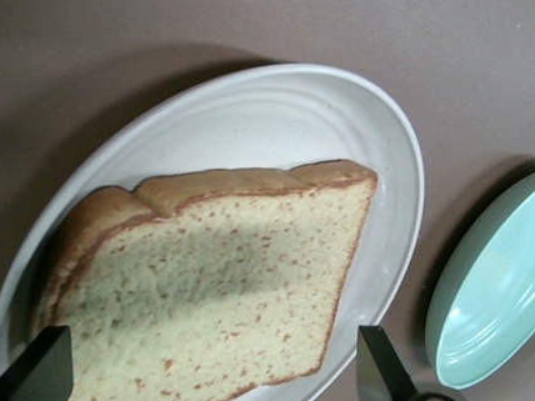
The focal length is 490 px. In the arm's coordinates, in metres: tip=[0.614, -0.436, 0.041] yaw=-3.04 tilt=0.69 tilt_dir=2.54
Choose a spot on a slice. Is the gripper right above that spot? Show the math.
Slice: at (194, 285)
Where the gripper would land: (184, 291)
Offset right in the image ≈ 0.004 m
Offset up in the image ≈ 0.001 m
Image right, in the arm's axes = (cos(yaw), sin(yaw)) = (cos(-3.04), sin(-3.04)) = (-0.995, -0.101)
Image up, in the arm's axes = (-sin(yaw), cos(yaw)) = (0.101, -0.995)
Move = offset right · image right + offset up · image up = 0.004 · (-0.995, -0.101) + 0.001 · (0.101, -0.995) = (-0.004, -0.001) m
New position = tip + move = (0.614, -0.436) + (-0.004, -0.001) = (0.610, -0.437) m
Length of the move = √((-0.004)² + (-0.001)²) = 0.004 m
Lined up (within 0.02 m)? 0.004 < 0.02, so yes
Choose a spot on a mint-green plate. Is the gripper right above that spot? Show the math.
Mint-green plate: at (510, 269)
Where the gripper would land: (184, 291)
Offset right in the image ≈ 0.300 m
Offset up in the image ≈ -0.158 m (as if seen from straight overhead; perspective puts the point's pixel above the landing spot)
Image right, in the arm's axes = (cos(yaw), sin(yaw)) = (cos(-3.04), sin(-3.04)) = (-0.995, -0.101)
Image up, in the arm's axes = (-sin(yaw), cos(yaw)) = (0.101, -0.995)
Move = offset right · image right + offset up · image up = 0.300 · (-0.995, -0.101) + (-0.158) · (0.101, -0.995) = (-0.314, 0.127) m
New position = tip + move = (0.614, -0.436) + (-0.314, 0.127) = (0.300, -0.309) m
Length of the move = √((-0.314)² + 0.127²) = 0.339 m
Lined up (within 0.02 m)? 0.339 ≥ 0.02, so no
